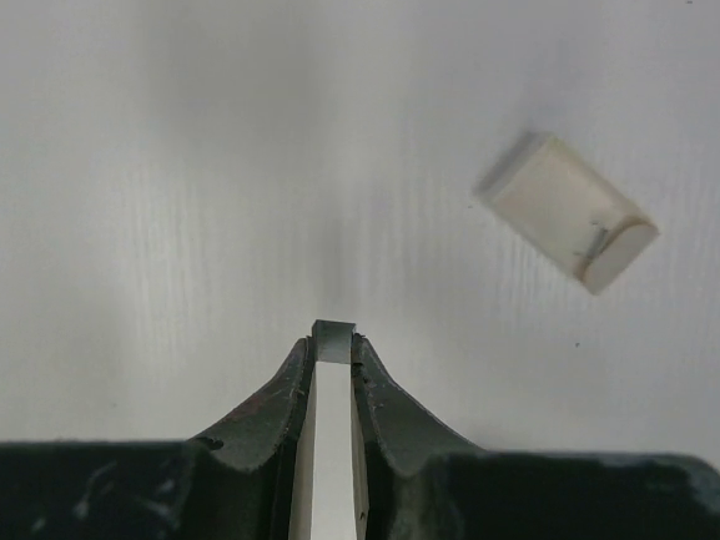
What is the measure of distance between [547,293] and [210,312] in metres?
0.134

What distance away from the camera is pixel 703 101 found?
167mm

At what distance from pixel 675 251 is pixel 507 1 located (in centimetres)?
10.7

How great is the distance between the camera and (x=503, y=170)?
178 millimetres

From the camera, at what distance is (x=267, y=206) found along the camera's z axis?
0.188 m

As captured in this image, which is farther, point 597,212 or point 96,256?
point 96,256

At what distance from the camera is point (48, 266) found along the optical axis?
20.3 cm

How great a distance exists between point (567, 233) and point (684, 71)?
64mm

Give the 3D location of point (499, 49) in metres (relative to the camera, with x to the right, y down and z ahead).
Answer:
(0.048, -0.075, 0.168)

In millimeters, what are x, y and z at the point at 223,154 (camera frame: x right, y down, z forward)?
(-52, -44, 185)

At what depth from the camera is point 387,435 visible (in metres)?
0.077

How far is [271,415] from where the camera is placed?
86 millimetres

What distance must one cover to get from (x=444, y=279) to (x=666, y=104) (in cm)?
9.6

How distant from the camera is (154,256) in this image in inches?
7.76

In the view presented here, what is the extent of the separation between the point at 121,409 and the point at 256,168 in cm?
12.6

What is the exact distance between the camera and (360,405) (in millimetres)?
94

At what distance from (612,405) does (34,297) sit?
24.6 cm

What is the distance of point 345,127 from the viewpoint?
0.179m

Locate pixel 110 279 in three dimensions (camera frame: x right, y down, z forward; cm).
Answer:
(-10.5, 0.4, 20.1)
